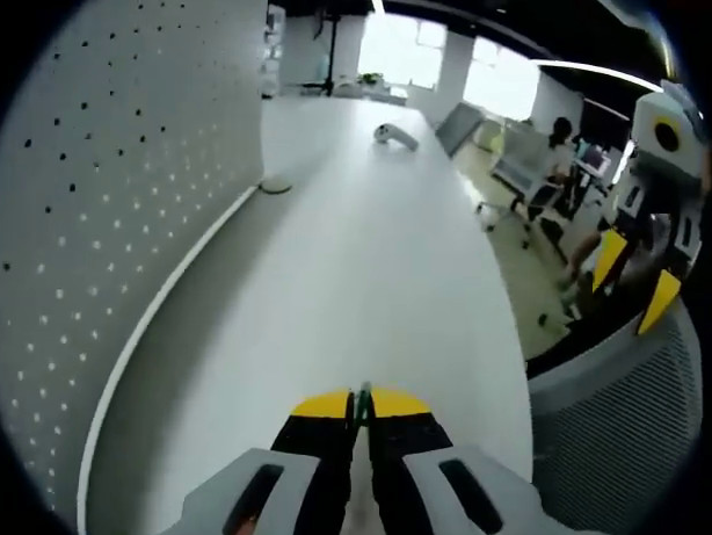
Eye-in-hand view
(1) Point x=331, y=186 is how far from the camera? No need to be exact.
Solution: Approx. 16in.
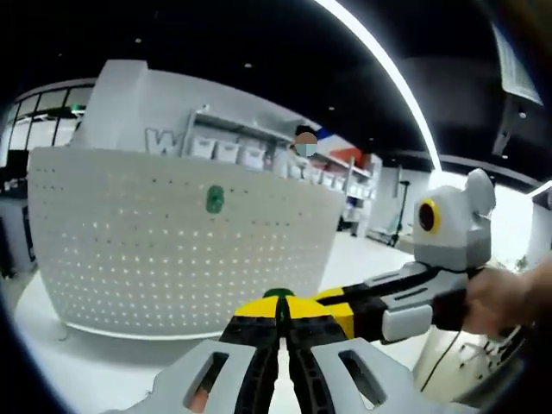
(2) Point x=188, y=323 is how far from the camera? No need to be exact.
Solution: Approx. 12in.
